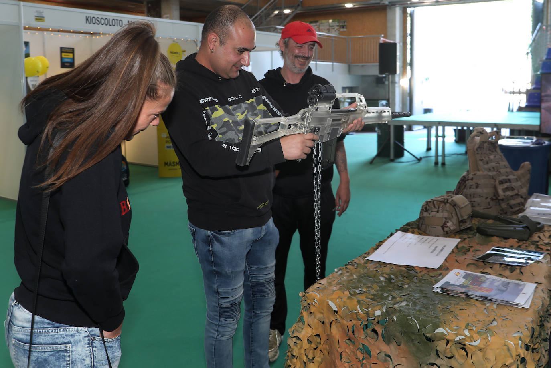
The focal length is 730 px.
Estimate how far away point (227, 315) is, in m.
2.688
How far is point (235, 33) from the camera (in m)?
2.553
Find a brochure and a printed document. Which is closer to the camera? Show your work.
Brochure: at (487, 288), depth ≈ 245.3 cm
Printed document: at (414, 250), depth ≈ 281.5 cm
Compare the depths: 245.3 < 281.5
Answer: brochure
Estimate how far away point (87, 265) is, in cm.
187.5
